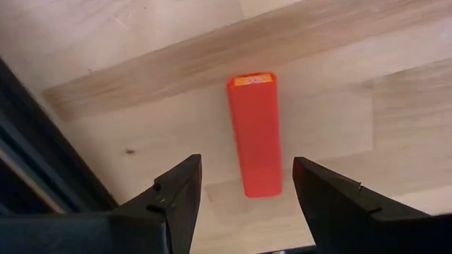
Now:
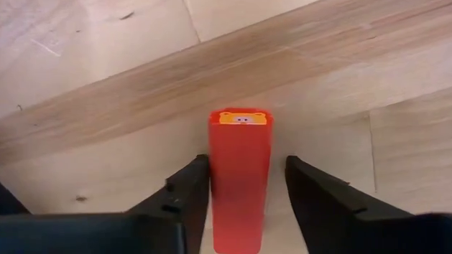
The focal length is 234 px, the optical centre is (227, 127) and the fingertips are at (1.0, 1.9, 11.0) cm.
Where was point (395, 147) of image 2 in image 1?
[392, 110]
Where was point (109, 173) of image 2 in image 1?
[156, 129]
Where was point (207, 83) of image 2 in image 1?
[244, 54]
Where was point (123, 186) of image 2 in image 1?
[166, 142]
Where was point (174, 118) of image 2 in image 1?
[214, 82]
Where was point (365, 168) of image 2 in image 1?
[365, 128]
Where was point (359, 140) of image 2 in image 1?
[362, 104]
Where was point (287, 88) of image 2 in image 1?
[309, 58]
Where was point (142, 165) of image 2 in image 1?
[184, 123]
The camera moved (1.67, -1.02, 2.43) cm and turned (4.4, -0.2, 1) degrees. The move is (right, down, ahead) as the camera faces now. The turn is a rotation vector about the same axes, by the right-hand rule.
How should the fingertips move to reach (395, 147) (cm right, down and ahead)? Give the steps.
In image 1: (392, 110)
Lens distortion: small
With the camera's turn undone = (392, 110) rotated by (-4.4, 0.2, -1) degrees = (393, 125)
Disparity in y = 125 − 147 = -22 px
Pixels from centre = 125 − 127 = -2 px
Depth = (focal length × move down − pixels from centre × move ahead) / disparity = (234 × (-1.02) − (-2) × 2.43) / (-22) = (-238.68 − (-4.86)) / (-22) = -233.82 / (-22) = 10.6 cm
Right of the camera = (x − centre x) × depth / focal length = (395 − 227) × 10.6 / 234 = 7.6 cm
Down from the camera = (y − centre y) × depth / focal length = (147 − 127) × 10.6 / 234 = 0.9 cm
Offset = (right, down, depth) − fingertips = (7.6, 0.9, 10.6) − (1.0, 1.9, 11.0) = (6.6, -1.0, -0.4) cm
Would closing now pinch that exact spot? no
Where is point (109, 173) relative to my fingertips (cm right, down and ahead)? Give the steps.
In image 1: (156, 129)
Lens distortion: small
With the camera's turn undone = (156, 129) rotated by (-4.4, 0.2, -1) degrees = (157, 148)
Disparity in x = 157 − 109 = 48 px
Pixels from centre = 157 − 227 = -70 px
Depth = (focal length × move right − pixels from centre × move ahead) / disparity = (234 × 1.67 − (-70) × 2.43) / 48 = (390.78 − (-170.1)) / 48 = 560.88 / 48 = 11.7 cm
Right of the camera = (x − centre x) × depth / focal length = (109 − 227) × 11.7 / 234 = -5.9 cm
Down from the camera = (y − centre y) × depth / focal length = (173 − 127) × 11.7 / 234 = 2.3 cm
Offset = (right, down, depth) − fingertips = (-5.9, 2.3, 11.7) − (1.0, 1.9, 11.0) = (-6.9, 0.4, 0.7) cm
Would closing now pinch that exact spot? no
